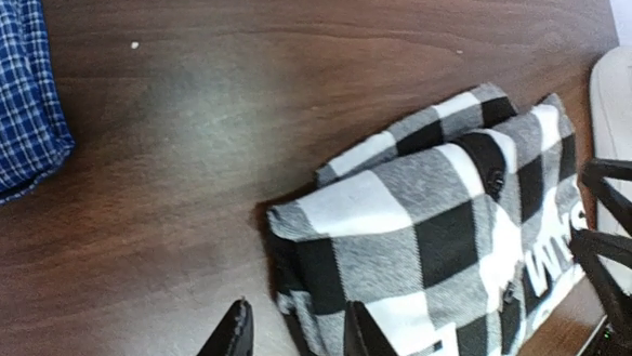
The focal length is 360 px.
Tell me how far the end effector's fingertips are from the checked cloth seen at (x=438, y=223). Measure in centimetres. 9.7
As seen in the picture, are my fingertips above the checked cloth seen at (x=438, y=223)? no
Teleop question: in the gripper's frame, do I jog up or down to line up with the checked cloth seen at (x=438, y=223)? down
